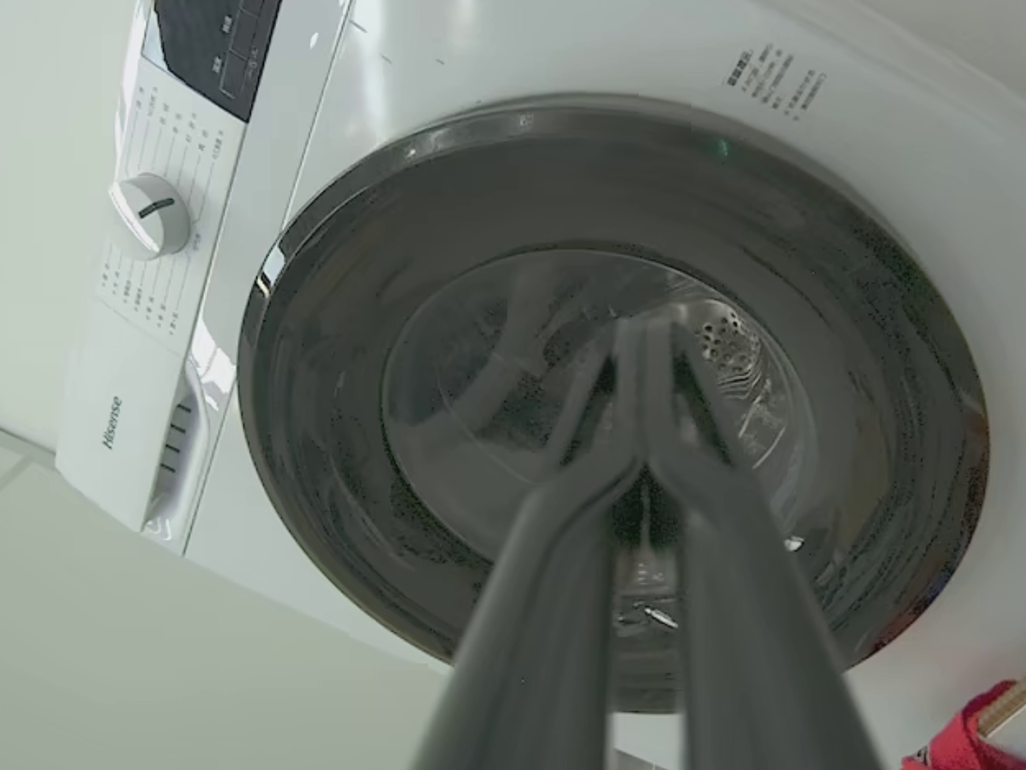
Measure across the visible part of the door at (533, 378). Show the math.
Physical size ≈ 45.6 cm
Edges: (242, 378), (979, 378)
Size in pixels = 979 - 242 = 737 px
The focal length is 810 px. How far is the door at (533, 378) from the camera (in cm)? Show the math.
Depth = focal length * physical size / size in pixels = 810 * 45.6 / 737 = 50.1 cm
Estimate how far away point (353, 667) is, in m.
1.357
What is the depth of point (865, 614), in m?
0.552
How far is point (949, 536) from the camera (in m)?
0.509
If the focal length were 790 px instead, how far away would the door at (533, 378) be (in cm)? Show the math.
Depth = focal length * physical size / size in pixels = 790 * 45.6 / 737 = 48.9 cm
